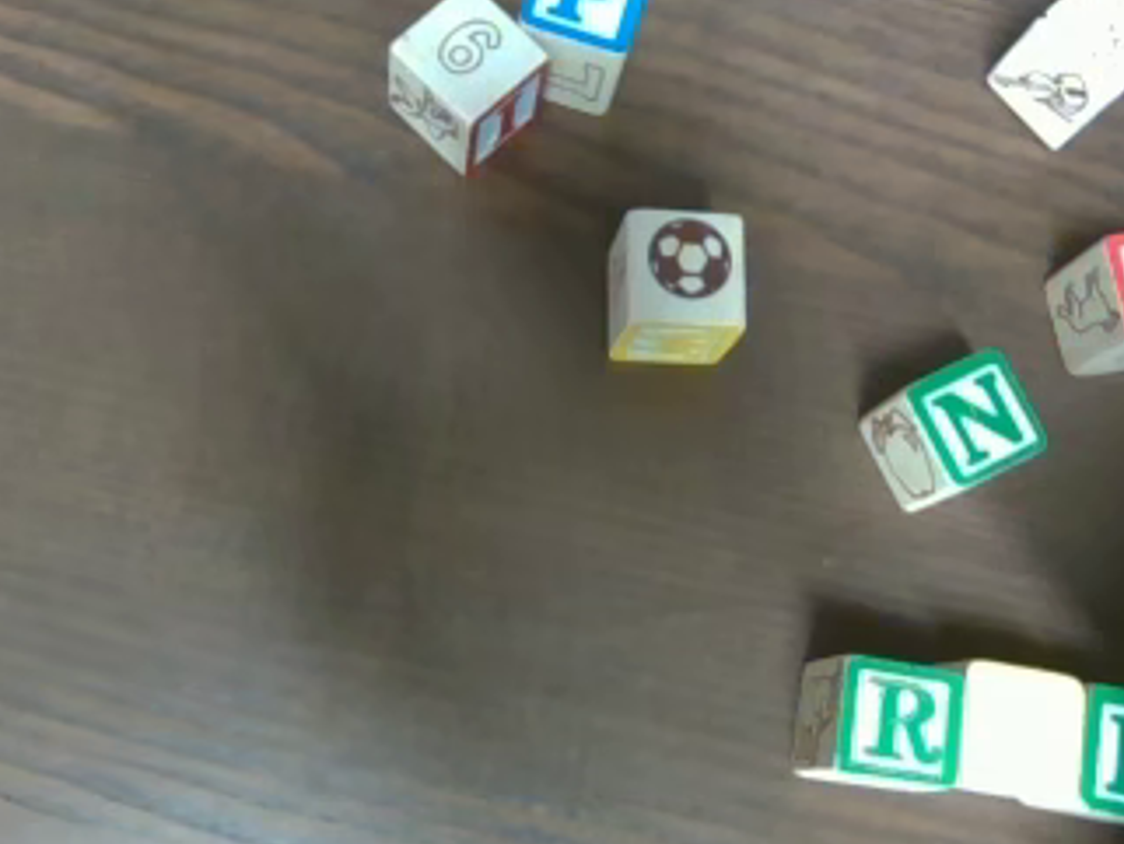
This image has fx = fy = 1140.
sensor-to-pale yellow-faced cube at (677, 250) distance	28.3 cm
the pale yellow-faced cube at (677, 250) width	3.3 cm
